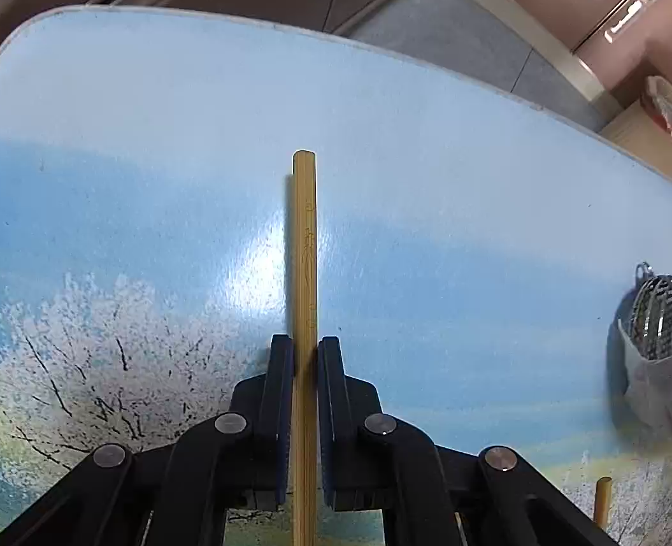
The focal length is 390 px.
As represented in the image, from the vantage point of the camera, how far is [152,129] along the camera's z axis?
0.448 feet

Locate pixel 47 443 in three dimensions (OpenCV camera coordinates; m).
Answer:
(-0.104, 0.066, 0.106)

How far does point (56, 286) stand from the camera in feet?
0.385

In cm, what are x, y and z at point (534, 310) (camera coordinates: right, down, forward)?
(9.3, 1.9, 16.7)

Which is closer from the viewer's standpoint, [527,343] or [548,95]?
[527,343]

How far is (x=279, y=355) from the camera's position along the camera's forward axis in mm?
108

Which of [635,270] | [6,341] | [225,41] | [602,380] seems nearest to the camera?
[6,341]

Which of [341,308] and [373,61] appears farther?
[373,61]

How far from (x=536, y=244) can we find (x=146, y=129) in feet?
0.599

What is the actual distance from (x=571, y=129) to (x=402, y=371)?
181 millimetres

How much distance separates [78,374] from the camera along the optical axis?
4.52 inches

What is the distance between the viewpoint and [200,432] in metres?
0.075

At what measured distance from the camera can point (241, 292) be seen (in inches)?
5.36

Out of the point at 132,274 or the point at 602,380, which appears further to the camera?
the point at 602,380

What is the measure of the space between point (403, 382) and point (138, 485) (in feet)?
0.345

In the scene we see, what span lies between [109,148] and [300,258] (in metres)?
0.088

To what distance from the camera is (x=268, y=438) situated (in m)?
0.076

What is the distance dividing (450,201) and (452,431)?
97 millimetres

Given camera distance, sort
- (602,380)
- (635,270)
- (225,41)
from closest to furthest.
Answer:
(225,41) → (602,380) → (635,270)

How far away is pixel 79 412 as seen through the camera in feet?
0.369

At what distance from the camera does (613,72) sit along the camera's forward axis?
77.3cm

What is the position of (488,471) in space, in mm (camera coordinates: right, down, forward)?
(30, 38, 64)

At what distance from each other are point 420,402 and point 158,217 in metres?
0.121
